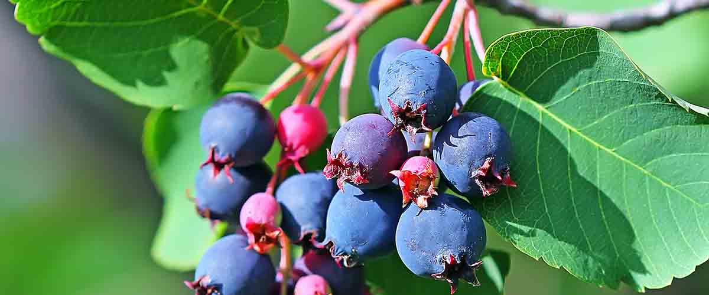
How far is the berry stem near (347, 80) from me, looking through this camera, in centimetres? Round it. Answer: 18
Which has the larger depth value, the pink unripe berry near (301, 131) or the saskatoon berry near (474, 155)? Answer: pink unripe berry
Work out whether point (132, 32) or point (594, 177) is the more distant one. Answer: point (132, 32)
What's farther from the viewpoint: the dark blue fruit near (418, 92) or point (91, 5)? Answer: point (91, 5)
What's the camera's distance to the star-shaped calyx near (492, 177), in centimetres? Round it. Answer: 14
